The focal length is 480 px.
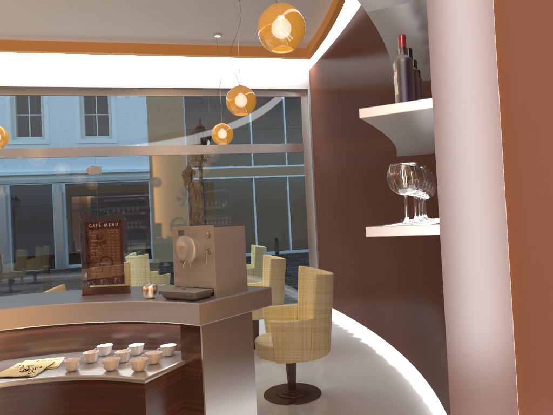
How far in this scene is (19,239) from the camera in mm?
6781

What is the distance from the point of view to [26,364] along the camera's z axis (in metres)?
2.25

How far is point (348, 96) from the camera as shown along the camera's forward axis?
19.6 ft

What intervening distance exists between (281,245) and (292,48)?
4.79 metres

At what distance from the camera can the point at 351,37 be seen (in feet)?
19.0

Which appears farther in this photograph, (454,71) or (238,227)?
(238,227)

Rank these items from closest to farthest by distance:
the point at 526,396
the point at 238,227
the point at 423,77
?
1. the point at 526,396
2. the point at 238,227
3. the point at 423,77

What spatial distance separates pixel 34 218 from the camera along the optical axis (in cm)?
683

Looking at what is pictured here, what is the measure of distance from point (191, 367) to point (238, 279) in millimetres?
469

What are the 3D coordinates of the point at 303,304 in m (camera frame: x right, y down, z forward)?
(0.24, 0.86, 4.27)

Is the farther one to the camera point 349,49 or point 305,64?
point 305,64

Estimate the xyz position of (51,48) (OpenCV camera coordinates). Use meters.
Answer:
(-3.04, -2.14, 6.46)

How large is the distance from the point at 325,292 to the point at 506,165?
2.13 metres

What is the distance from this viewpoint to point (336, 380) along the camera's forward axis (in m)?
4.24

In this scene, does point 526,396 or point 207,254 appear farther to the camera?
point 207,254

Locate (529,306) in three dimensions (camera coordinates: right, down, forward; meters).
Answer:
(0.97, 0.38, 1.83)

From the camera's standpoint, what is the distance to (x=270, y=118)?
7.61 metres

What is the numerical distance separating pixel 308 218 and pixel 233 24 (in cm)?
314

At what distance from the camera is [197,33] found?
6.47 m

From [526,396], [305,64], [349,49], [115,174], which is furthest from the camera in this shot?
[305,64]

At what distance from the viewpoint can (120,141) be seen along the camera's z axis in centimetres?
711

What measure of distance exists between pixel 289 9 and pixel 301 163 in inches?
192

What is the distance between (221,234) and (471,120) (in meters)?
1.24
